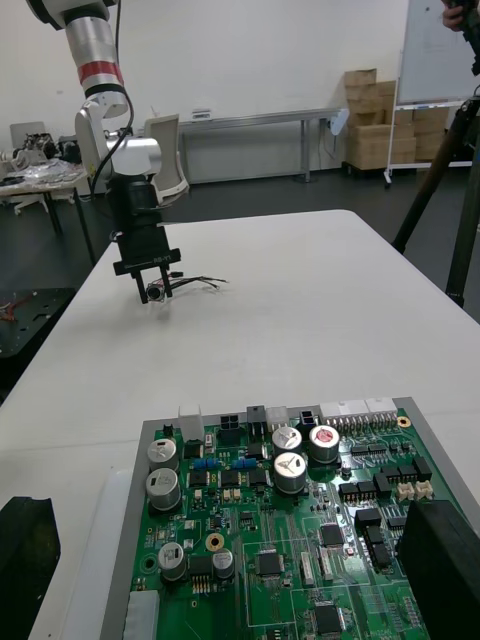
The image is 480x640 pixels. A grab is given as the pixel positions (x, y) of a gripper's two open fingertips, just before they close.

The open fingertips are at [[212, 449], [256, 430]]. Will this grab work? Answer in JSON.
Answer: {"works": false, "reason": "blocked"}

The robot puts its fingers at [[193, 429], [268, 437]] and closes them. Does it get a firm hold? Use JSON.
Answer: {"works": false, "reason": "blocked"}

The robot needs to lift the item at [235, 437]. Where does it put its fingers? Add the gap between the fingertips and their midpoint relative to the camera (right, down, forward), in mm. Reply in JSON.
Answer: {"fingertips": [[229, 401], [233, 473]], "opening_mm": 61, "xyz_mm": [-2, 73, 256]}

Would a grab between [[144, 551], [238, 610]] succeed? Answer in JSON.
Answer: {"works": true}

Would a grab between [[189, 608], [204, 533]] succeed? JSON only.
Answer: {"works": true}

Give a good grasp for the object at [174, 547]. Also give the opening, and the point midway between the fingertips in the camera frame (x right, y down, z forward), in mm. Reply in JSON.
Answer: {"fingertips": [[188, 609], [202, 532]], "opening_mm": 35, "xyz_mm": [-18, 118, 186]}

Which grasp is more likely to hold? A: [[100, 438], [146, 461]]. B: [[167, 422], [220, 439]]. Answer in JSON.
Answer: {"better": "B", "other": "misses"}

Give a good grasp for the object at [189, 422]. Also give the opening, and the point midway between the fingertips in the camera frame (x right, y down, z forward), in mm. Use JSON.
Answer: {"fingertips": [[185, 452], [210, 413]], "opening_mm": 35, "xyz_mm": [-23, 72, 256]}

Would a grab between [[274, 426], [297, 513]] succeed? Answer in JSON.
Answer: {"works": true}

